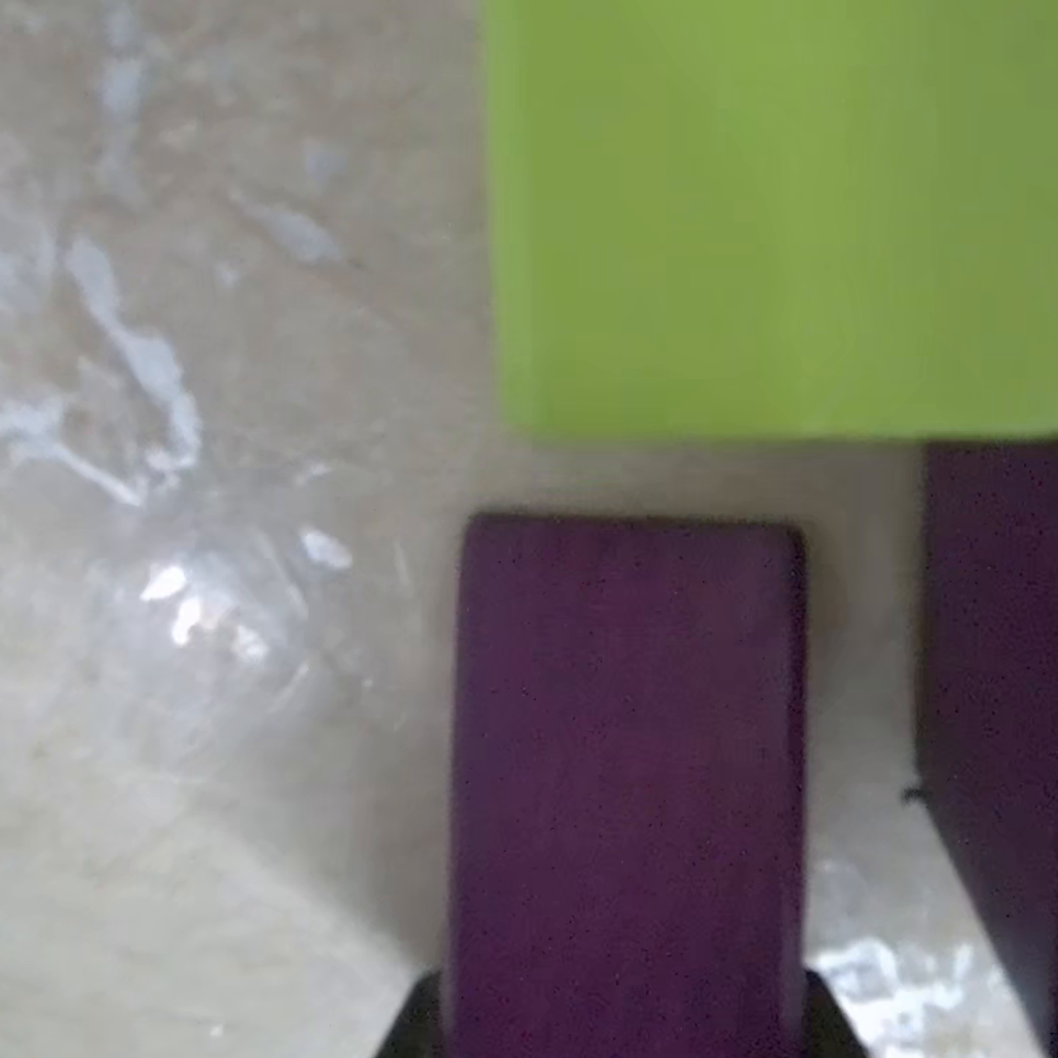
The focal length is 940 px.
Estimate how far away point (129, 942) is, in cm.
9.4
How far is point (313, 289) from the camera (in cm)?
7.4
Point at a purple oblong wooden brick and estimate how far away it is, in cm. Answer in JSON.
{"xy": [625, 973], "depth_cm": 7.6}
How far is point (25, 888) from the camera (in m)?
0.09
